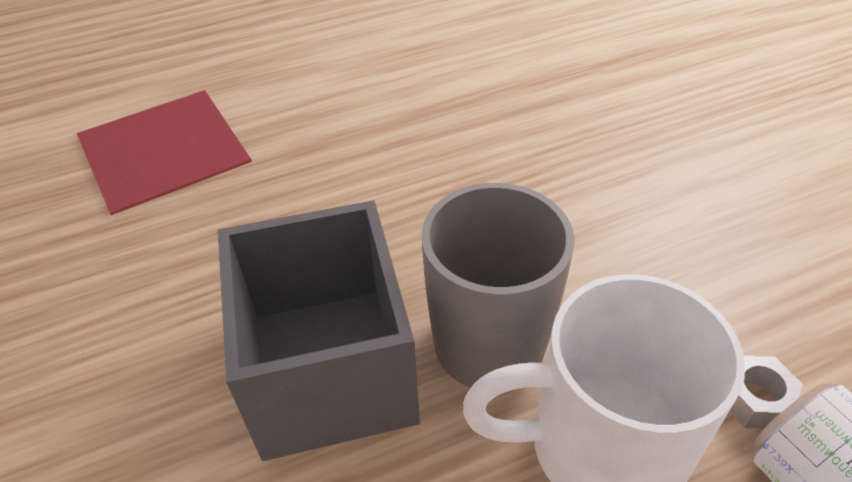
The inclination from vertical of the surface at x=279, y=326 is 90 deg.
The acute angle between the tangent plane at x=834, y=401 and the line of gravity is 83 deg.
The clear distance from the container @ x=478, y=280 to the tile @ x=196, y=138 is 19cm.
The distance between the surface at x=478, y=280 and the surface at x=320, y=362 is 13cm.
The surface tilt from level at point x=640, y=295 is 90 deg.
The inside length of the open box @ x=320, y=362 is 8cm.
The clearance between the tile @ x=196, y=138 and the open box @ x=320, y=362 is 13cm.
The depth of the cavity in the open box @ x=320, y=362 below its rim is 7cm.
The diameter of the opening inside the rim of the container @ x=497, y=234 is 6cm.
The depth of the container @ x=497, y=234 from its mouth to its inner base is 9cm.
